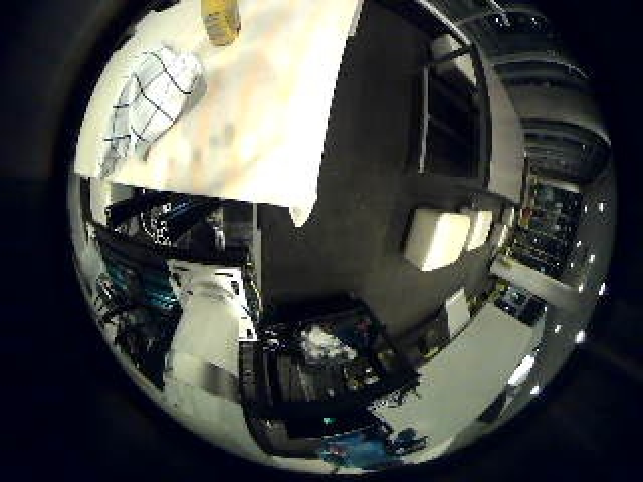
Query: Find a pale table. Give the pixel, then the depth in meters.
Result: (266, 121), 0.21 meters
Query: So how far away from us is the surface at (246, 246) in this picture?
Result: 0.53 meters.
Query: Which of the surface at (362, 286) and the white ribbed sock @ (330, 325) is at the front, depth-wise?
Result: I can't answer that: there isn't a white ribbed sock in the photo.
